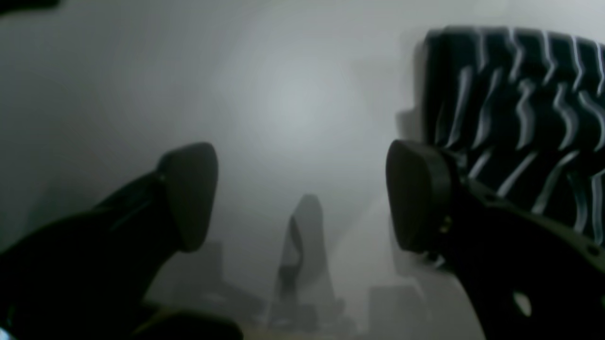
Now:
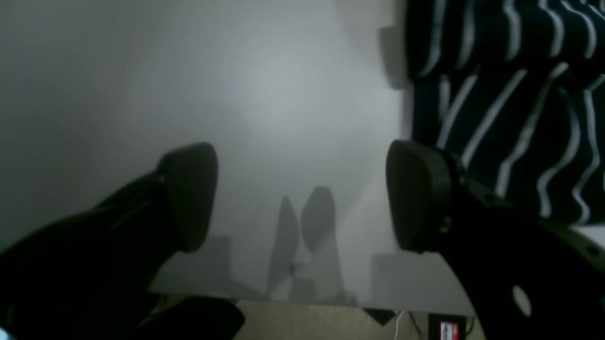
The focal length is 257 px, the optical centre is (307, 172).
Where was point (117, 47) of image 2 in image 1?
[175, 88]
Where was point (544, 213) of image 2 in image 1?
hidden
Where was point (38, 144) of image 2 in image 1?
[91, 162]
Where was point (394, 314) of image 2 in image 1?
out of view
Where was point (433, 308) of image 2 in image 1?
out of view
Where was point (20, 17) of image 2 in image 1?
[94, 50]
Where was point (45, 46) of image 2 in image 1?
[112, 78]
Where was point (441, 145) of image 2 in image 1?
hidden
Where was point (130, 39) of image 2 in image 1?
[188, 83]
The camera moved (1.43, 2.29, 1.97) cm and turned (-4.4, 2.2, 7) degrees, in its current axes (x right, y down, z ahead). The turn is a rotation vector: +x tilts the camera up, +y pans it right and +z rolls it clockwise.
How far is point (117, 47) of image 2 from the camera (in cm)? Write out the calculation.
Match in image 1: (175, 88)
Lens distortion: small
With the camera's turn undone = (175, 88) rotated by (4.4, -2.2, -7) degrees = (147, 82)
Parallax in y = 82 − 47 = 35 px
Pixels from centre = 82 − 172 = -90 px
Depth = (focal length × move down − pixels from centre × move ahead) ÷ parallax = (257 × 2.29 − (-90) × 1.97) ÷ 35 = (588.53 − (-177.3)) ÷ 35 = 765.83 ÷ 35 = 21.9 cm
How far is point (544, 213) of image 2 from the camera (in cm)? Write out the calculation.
Match in image 1: hidden, so can't triangulate
Estimated depth ≈ 17.2 cm
